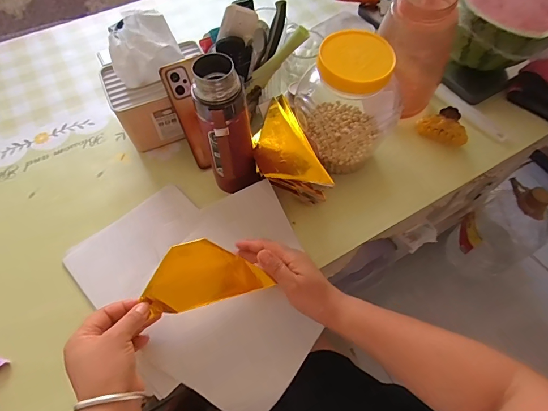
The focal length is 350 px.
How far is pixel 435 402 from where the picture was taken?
1.223 feet

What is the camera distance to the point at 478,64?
618 millimetres

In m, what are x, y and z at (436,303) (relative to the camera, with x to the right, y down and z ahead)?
(0.628, 0.376, 1.335)

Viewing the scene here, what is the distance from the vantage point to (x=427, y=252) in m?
1.22

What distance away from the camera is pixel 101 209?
0.57 metres

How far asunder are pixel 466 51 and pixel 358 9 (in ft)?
0.93

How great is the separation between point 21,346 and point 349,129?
1.786 ft

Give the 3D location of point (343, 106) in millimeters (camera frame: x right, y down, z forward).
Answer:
(117, -166, 586)

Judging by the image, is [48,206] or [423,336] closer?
[423,336]

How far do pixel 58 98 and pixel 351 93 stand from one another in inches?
22.31

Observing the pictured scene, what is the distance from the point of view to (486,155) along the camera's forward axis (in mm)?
598

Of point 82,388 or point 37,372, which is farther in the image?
point 37,372

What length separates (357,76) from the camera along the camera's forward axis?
0.42 meters

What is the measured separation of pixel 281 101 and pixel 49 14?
3.281 feet

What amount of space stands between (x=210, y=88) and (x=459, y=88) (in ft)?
1.62

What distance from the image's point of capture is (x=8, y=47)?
0.78 metres

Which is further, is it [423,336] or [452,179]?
[452,179]

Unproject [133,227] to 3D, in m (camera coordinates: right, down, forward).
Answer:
(-0.204, 0.032, 0.520)

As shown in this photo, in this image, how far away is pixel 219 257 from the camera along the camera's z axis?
41.8 centimetres

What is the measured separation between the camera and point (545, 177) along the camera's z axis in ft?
3.65

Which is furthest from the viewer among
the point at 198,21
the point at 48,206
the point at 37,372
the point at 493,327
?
the point at 493,327

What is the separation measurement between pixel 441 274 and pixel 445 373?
3.210 feet

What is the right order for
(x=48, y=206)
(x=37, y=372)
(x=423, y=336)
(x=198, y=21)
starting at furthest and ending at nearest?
(x=198, y=21) → (x=48, y=206) → (x=37, y=372) → (x=423, y=336)
